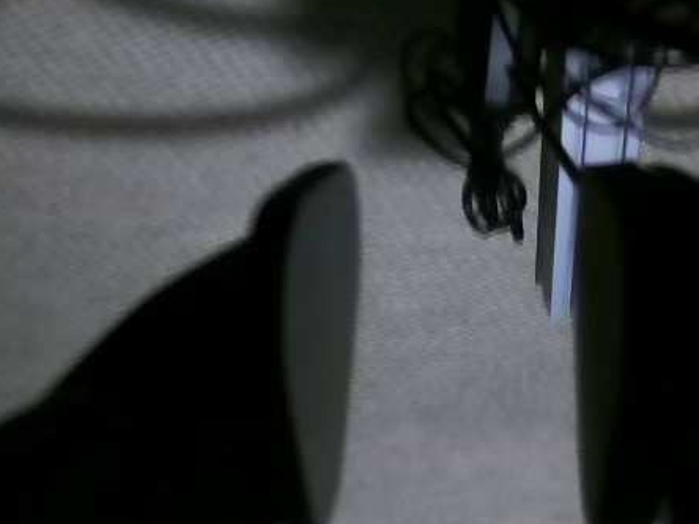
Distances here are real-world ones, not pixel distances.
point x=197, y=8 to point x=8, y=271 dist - 29 cm.
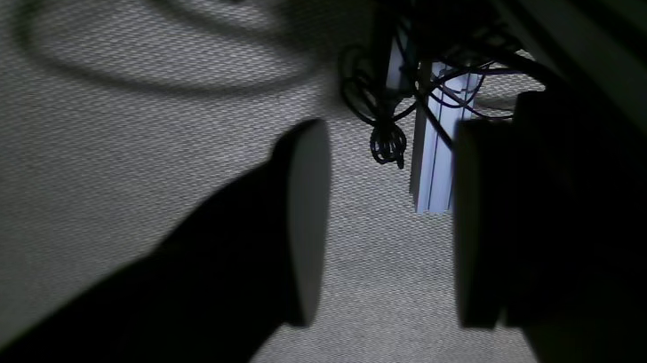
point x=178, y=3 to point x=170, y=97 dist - 12 cm.
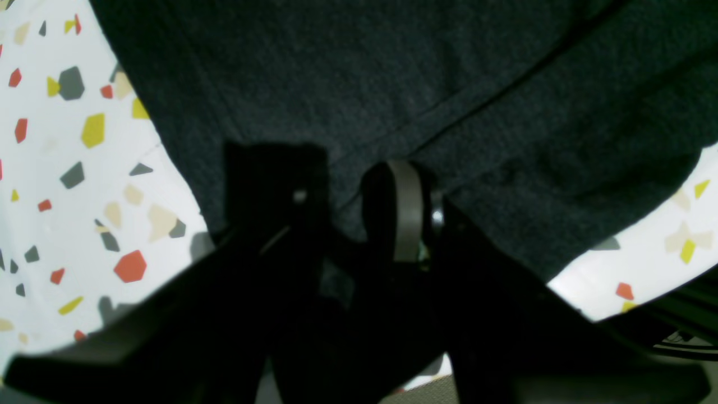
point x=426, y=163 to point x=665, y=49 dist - 9 cm.
